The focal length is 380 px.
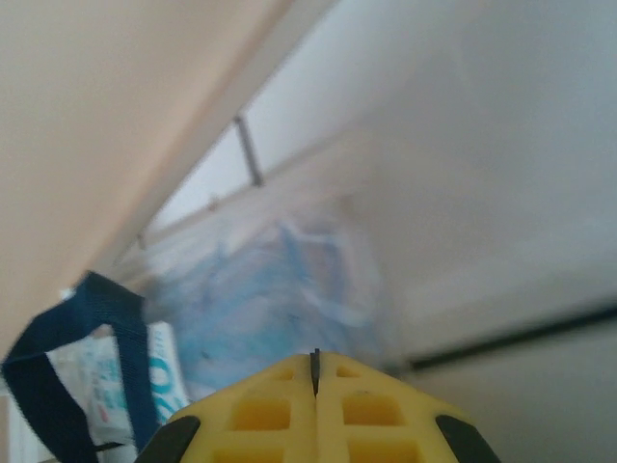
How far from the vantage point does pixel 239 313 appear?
133 mm

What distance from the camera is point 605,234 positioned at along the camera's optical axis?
61mm

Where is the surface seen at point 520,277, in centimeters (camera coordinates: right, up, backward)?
(3.9, -0.8, -7.0)

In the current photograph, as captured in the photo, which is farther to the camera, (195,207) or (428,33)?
(195,207)

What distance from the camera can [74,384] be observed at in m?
0.218

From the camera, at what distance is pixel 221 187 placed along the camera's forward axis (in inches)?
5.73

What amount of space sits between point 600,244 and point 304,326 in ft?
0.241

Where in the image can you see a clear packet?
[270, 309]

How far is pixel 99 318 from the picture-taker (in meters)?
0.161

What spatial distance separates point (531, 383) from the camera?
6.8 cm

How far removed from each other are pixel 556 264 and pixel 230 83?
12.3 centimetres

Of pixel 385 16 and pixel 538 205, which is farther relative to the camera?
pixel 385 16

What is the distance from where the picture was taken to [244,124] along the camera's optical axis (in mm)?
136

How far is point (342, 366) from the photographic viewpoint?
82mm

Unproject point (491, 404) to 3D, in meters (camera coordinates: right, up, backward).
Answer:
(0.035, -0.033, -0.073)

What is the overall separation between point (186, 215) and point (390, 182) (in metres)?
0.103

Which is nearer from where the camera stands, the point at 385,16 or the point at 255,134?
the point at 385,16

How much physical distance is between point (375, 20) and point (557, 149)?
5.6 centimetres
